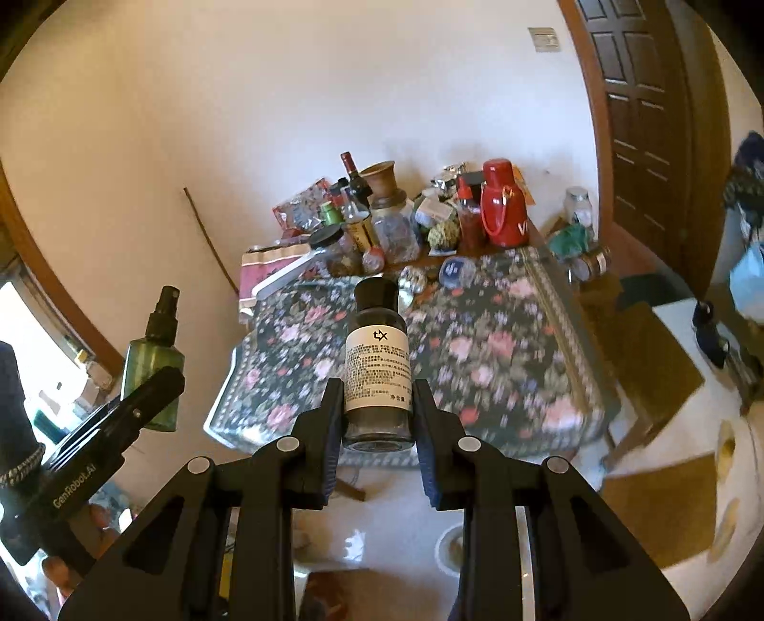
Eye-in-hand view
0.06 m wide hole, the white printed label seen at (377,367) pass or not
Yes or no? yes
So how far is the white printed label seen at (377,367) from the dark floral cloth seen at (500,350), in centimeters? 38.2 cm
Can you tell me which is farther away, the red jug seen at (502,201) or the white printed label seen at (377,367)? the red jug
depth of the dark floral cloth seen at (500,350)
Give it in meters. 0.435 m
